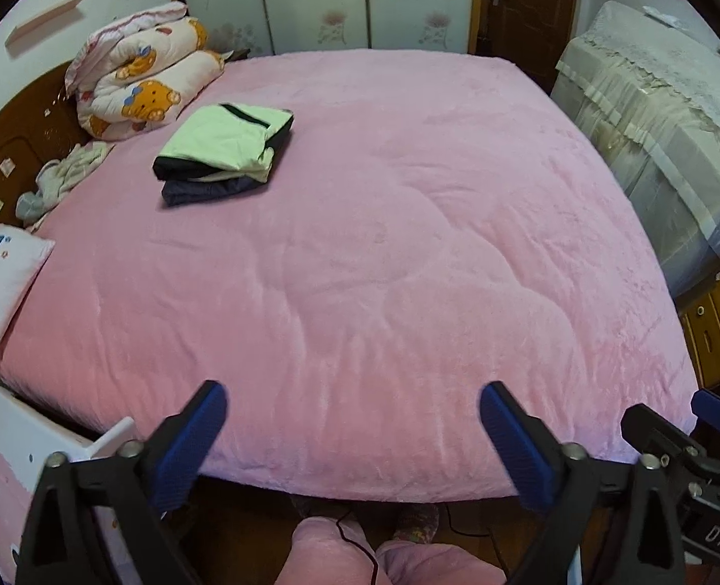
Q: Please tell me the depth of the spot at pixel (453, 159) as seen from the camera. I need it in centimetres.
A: 65.3
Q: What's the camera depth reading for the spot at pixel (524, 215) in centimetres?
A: 55.0
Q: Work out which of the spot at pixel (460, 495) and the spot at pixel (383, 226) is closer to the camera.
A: spot at pixel (460, 495)
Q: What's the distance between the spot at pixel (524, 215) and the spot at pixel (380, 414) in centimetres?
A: 46.7
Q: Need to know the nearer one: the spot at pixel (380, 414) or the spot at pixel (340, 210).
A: spot at pixel (380, 414)
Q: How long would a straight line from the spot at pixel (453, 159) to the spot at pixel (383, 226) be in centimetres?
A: 27.8
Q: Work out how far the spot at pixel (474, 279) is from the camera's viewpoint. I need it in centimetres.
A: 47.8
